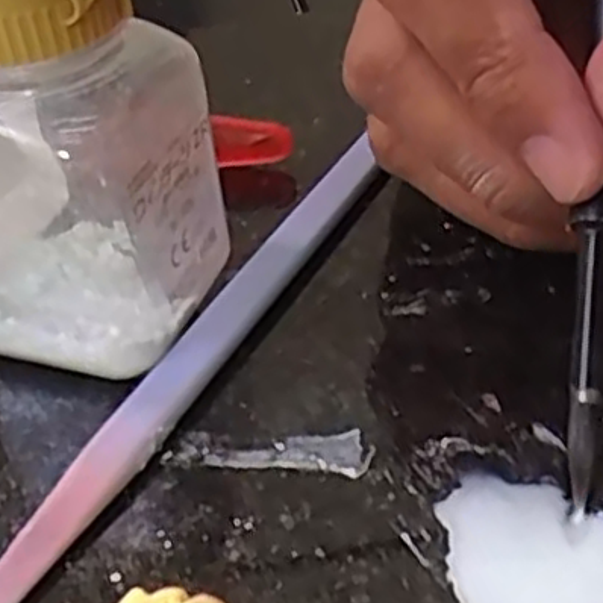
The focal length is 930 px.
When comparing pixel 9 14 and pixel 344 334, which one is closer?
pixel 9 14

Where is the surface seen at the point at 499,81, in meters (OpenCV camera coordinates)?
(0.029, -0.032, 0.134)

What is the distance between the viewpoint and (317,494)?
141 mm

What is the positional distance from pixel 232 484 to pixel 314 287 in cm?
4.6

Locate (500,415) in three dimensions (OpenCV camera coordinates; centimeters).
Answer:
(3.1, 1.7, 14.9)

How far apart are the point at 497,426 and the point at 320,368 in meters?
0.031

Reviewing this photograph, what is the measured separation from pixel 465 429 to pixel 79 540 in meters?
0.059

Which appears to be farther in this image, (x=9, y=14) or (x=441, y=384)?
(x=441, y=384)

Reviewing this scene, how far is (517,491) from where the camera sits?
0.138m

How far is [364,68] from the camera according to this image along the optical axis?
15.0 centimetres

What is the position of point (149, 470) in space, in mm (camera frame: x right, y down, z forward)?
(-23, 25, 146)

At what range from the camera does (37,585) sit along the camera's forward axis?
0.432ft

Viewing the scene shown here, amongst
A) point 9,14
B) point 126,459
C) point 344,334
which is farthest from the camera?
point 344,334

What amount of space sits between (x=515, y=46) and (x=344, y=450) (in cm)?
6.6

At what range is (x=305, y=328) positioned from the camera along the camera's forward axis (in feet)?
0.548

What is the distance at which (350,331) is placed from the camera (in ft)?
0.545

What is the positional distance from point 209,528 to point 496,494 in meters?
0.041

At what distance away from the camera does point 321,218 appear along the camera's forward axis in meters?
0.184

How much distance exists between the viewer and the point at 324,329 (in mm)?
167

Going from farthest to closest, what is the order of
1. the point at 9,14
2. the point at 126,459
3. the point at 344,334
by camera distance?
the point at 344,334
the point at 126,459
the point at 9,14

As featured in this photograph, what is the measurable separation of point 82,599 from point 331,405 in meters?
0.047

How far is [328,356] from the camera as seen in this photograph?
16.1 centimetres

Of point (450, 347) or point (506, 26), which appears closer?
point (506, 26)
